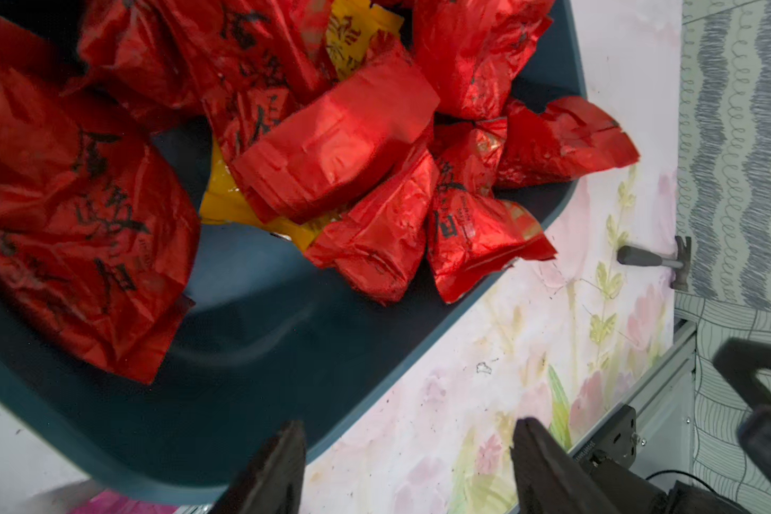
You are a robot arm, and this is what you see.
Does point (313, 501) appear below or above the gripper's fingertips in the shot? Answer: Below
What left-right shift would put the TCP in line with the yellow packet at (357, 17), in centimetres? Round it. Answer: Left 2 centimetres
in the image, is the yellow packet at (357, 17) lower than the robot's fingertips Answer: No
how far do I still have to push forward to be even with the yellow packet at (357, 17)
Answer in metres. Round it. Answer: About 0.12 metres
